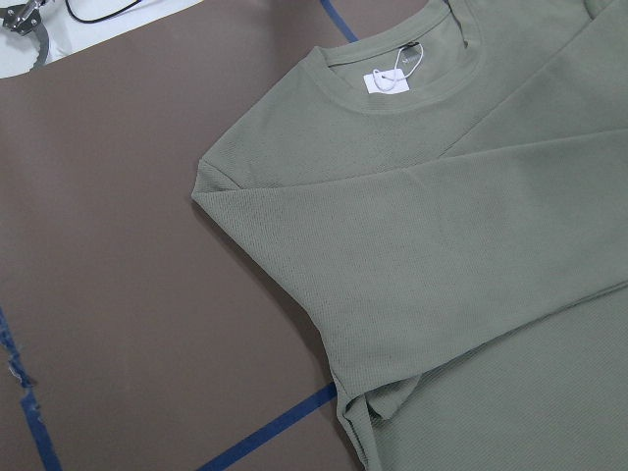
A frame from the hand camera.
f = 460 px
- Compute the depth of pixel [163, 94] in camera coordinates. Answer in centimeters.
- 43.7 centimeters.
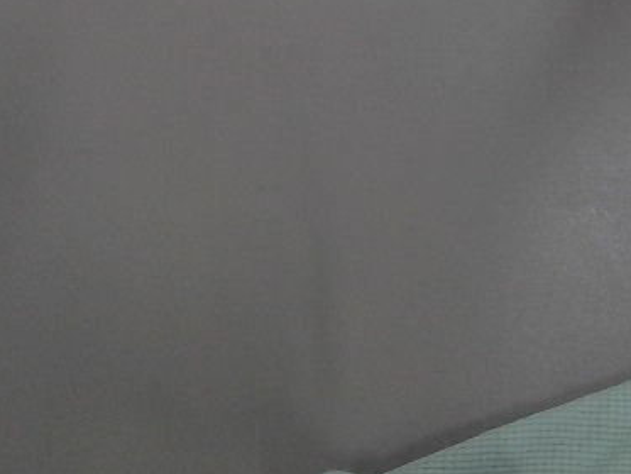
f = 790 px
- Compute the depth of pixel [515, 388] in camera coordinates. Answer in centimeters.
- 25.2 centimeters.
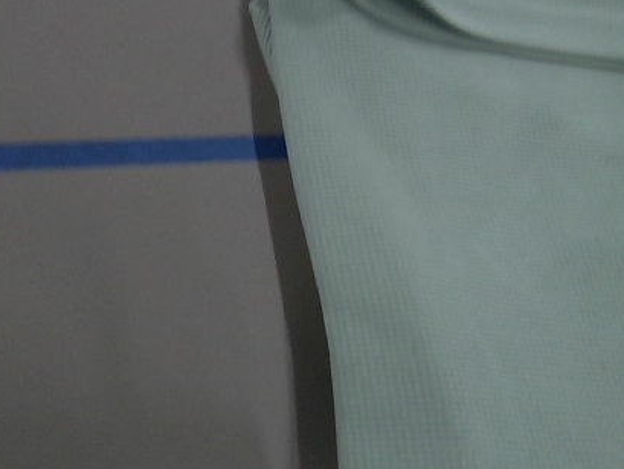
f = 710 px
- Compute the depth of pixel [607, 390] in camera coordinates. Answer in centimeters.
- 24.6 centimeters.
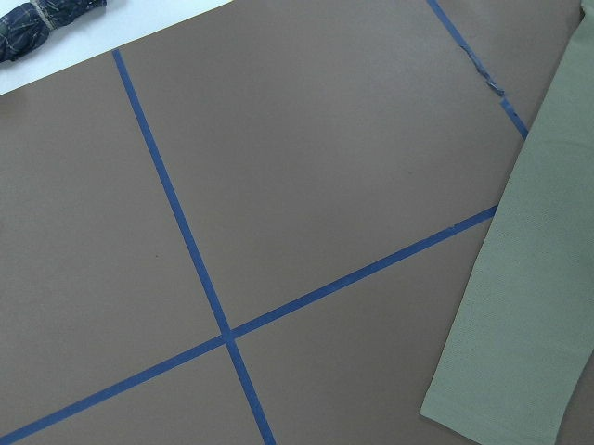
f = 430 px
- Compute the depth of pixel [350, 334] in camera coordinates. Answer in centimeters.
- 44.4 centimeters.
